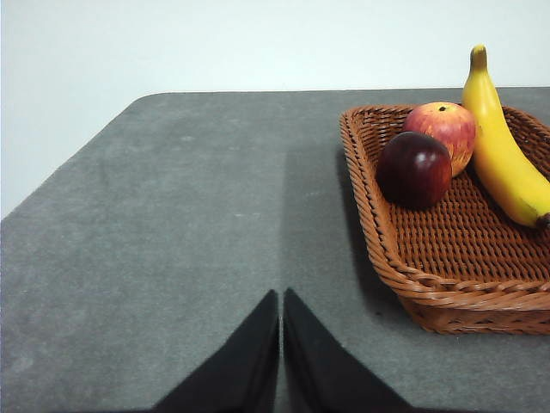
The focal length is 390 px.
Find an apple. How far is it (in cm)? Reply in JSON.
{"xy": [445, 120], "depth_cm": 35.2}
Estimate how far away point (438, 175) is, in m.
0.324
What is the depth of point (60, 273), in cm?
30.6
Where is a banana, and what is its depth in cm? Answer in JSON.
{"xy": [509, 175], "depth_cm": 32.8}
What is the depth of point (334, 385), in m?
0.073
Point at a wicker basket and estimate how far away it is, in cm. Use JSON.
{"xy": [467, 270], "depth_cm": 28.3}
